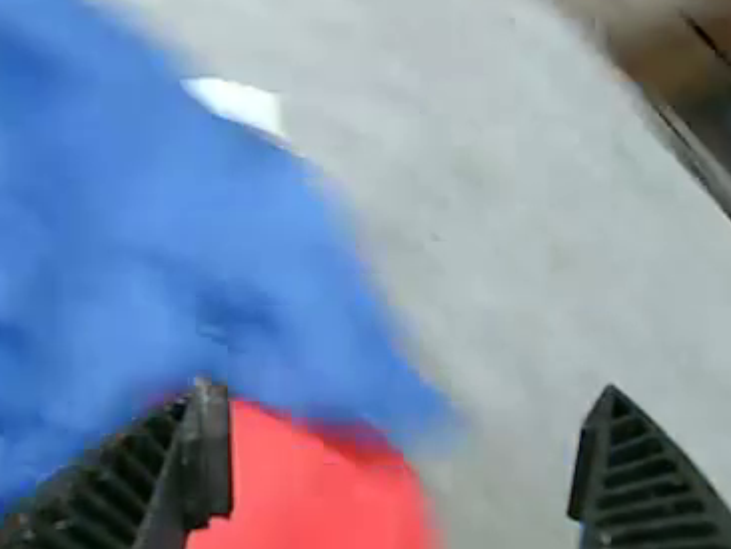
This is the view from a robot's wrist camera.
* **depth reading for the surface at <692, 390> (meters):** 0.377
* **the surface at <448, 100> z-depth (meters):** 0.375
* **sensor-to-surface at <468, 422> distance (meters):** 0.345
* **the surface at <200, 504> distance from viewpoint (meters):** 0.116
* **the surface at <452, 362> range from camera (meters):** 0.349
